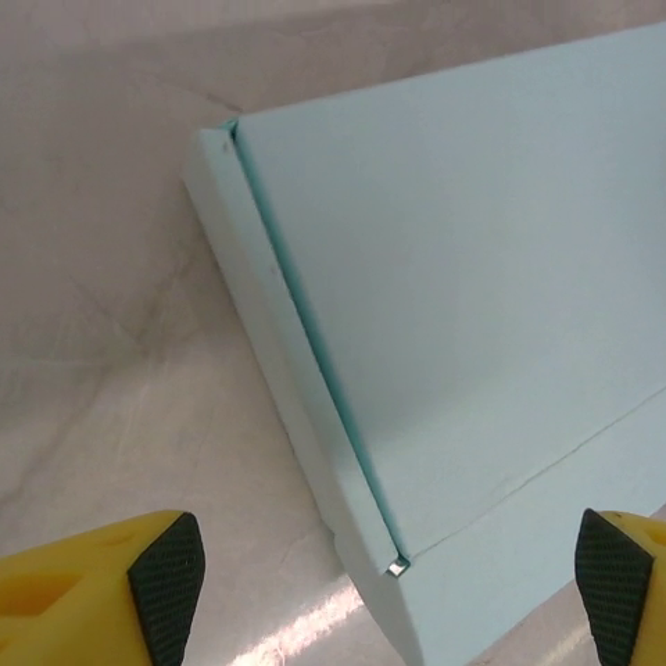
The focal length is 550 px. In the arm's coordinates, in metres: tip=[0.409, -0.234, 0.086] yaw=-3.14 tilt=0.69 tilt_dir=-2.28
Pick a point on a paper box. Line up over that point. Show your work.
Paper box: pixel (491, 319)
Spot straight below the gripper: (277, 473)
Offset right in the image ~ 0.039 m
Offset up in the image ~ 0.040 m
Image right, in the arm's axes = (cos(yaw), sin(yaw)) = (cos(-3.14), sin(-3.14)) = (-1.000, -0.002)
Image up, in the arm's axes = (-sin(yaw), cos(yaw)) = (0.002, -1.000)
Move = offset right * image right + offset up * image up = 0.039 * (-1.000, -0.002) + 0.040 * (0.002, -1.000) = (-0.039, -0.040) m
New position = tip + move = (0.409, -0.234) + (-0.039, -0.040) = (0.370, -0.274) m
Length of the move = sqrt((-0.039)**2 + (-0.040)**2) = 0.056 m
Already lined up (within 0.02 m)? 0.056 >= 0.02, so no
